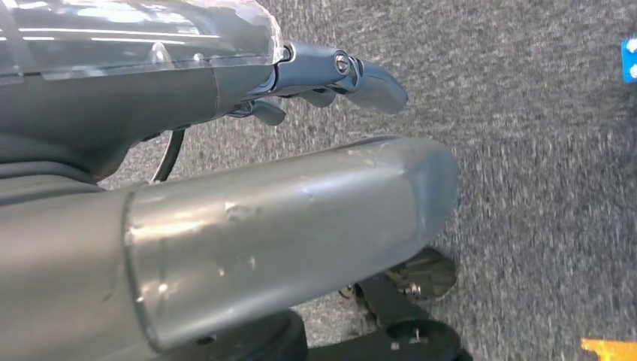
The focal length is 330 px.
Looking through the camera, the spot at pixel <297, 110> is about 22 cm away.
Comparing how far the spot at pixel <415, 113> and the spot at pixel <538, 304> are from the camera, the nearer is the spot at pixel <538, 304>.
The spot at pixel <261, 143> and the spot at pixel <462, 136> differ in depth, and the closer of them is the spot at pixel <462, 136>.
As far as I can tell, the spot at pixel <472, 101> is 17 cm from the camera.
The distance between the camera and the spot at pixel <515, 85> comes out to 16 cm.
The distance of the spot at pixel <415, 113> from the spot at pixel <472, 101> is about 3 cm.
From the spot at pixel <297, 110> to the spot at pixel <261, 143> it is 3 cm.
